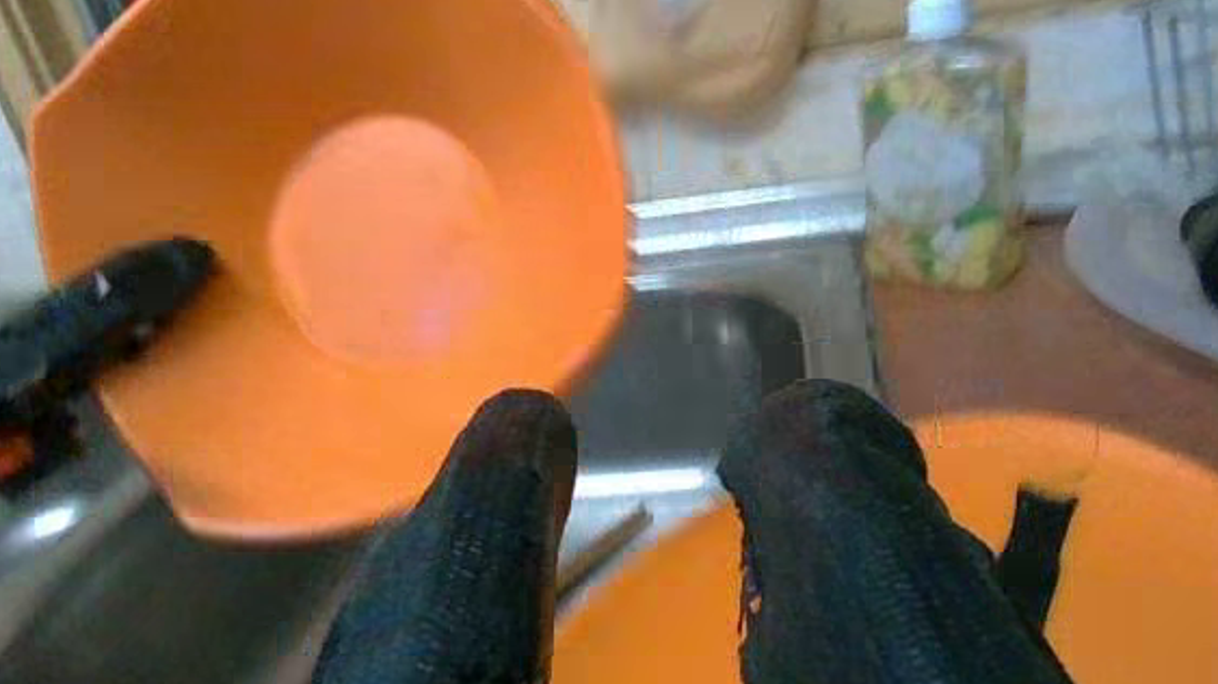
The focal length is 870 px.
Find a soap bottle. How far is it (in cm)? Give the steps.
Pixel: (946, 104)
Edges: (864, 102), (1024, 102)
Size in pixels = 1024 - 864 = 160 px
Physical size ≈ 7.7 cm
Depth = focal length * physical size / size in pixels = 870 * 7.7 / 160 = 41.9 cm
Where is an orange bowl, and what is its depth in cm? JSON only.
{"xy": [351, 100], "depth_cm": 30.2}
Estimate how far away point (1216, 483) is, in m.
0.26
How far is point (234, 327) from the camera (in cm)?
30.9
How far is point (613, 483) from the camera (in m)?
0.61
